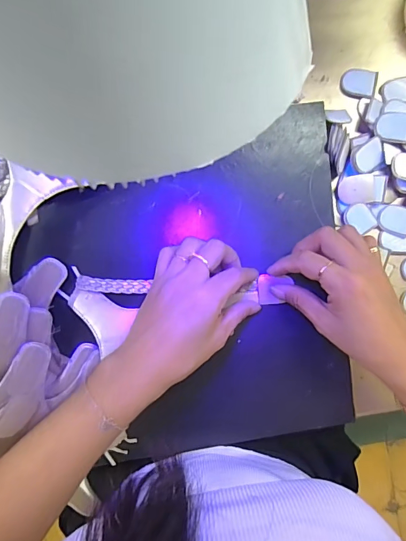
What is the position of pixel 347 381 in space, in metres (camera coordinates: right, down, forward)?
(0.136, 0.105, 0.367)

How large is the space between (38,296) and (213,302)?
163mm

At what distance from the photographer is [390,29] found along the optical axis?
393 mm

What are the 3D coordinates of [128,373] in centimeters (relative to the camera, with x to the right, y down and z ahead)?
(-5.6, 7.8, 30.1)

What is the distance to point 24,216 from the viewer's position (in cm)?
33.8

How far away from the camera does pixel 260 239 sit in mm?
376

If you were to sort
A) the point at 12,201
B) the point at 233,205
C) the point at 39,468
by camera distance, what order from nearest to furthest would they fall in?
the point at 39,468
the point at 12,201
the point at 233,205

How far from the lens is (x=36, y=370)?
13.31 inches

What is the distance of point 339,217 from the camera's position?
384mm

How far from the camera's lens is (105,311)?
0.360 m

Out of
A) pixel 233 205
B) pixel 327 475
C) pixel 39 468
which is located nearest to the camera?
pixel 39 468

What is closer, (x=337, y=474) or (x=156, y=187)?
(x=156, y=187)

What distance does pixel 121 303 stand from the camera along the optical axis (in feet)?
1.185

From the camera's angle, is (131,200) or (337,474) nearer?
(131,200)

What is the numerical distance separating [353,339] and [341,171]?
163 millimetres

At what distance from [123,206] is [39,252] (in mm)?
86

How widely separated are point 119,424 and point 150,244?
0.525 ft

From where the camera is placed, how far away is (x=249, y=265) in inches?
14.82

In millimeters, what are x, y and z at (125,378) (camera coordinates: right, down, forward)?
(-58, 81, 300)

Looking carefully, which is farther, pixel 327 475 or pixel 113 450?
pixel 327 475

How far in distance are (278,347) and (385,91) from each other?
0.866ft

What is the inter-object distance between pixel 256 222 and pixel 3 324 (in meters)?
0.232

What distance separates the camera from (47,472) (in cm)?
28.8
